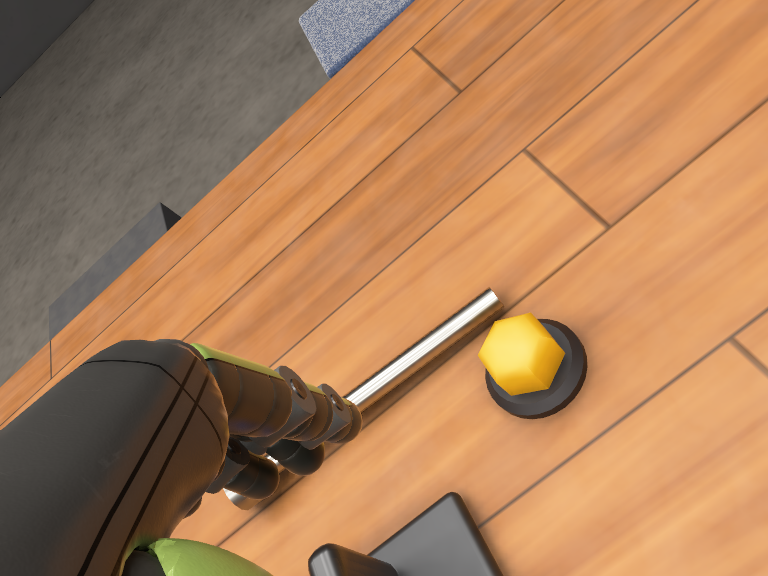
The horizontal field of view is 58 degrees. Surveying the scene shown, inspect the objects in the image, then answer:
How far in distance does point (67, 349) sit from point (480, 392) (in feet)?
2.10

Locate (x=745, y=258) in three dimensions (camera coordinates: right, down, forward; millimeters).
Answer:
(240, -20, 456)

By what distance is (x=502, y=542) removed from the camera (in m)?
0.46

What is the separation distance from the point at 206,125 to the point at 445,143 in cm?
229.9

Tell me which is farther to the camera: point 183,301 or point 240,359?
point 183,301

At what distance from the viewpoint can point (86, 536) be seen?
85mm

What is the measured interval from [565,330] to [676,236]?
0.342 feet

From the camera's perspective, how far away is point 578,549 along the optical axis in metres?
0.43

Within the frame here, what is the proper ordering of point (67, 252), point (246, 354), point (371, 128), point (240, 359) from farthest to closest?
point (67, 252)
point (371, 128)
point (246, 354)
point (240, 359)

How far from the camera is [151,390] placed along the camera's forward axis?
0.12 metres

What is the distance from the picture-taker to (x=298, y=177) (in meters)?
0.81

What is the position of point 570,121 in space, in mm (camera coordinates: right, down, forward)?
(165, -147, 605)

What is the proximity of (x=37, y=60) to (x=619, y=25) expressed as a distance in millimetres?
5145

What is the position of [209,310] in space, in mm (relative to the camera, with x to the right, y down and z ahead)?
(-198, 26, 778)

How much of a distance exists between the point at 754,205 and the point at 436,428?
0.28 meters

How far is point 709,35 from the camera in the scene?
0.56 metres

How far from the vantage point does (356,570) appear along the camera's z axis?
419 millimetres

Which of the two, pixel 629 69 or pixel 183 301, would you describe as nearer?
pixel 629 69

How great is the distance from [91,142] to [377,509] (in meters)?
3.38

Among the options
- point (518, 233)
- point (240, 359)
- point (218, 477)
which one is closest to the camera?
point (240, 359)

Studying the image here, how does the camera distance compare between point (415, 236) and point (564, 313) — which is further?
point (415, 236)

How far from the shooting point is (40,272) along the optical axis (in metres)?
3.01

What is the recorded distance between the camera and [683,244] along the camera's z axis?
0.49 m
